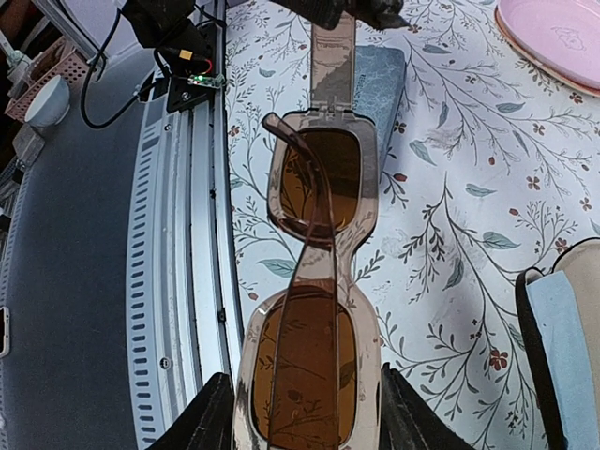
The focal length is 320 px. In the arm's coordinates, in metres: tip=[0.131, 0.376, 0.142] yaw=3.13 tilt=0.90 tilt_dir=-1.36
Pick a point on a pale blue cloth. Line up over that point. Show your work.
Pale blue cloth: at (550, 294)
Going straight down, the gripper lands at: (305, 386)
Gap right in the image ~ 0.142 m
Gap up in the image ~ 0.032 m
Image right, in the arm's axes = (cos(yaw), sin(yaw)) = (cos(3.13), sin(3.13)) = (-1.000, 0.012)
Image up, in the arm's axes = (-sin(yaw), cos(yaw)) = (-0.012, -1.000)
Move = gap right * image right + gap up * image up = 0.142 * (-1.000, 0.012) + 0.032 * (-0.012, -1.000) = (-0.142, -0.030) m
Goal = tip + move = (0.131, 0.376) + (-0.142, -0.030) = (-0.011, 0.346) m
Length of the move = sqrt((-0.142)**2 + (-0.030)**2) = 0.145 m
Already lined up (within 0.02 m)? 0.145 >= 0.02, so no
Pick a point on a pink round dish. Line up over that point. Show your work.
Pink round dish: at (547, 39)
Going straight down, the gripper lands at: (305, 386)
Gap right in the image ~ 0.267 m
Gap up in the image ~ 0.299 m
Image right, in the arm's axes = (cos(yaw), sin(yaw)) = (cos(3.13), sin(3.13)) = (-1.000, 0.012)
Image up, in the arm's axes = (-sin(yaw), cos(yaw)) = (-0.012, -1.000)
Move = gap right * image right + gap up * image up = 0.267 * (-1.000, 0.012) + 0.299 * (-0.012, -1.000) = (-0.271, -0.296) m
Goal = tip + move = (0.131, 0.376) + (-0.271, -0.296) = (-0.140, 0.080) m
Length of the move = sqrt((-0.271)**2 + (-0.296)**2) = 0.401 m
Already lined up (within 0.02 m)? 0.401 >= 0.02, so no
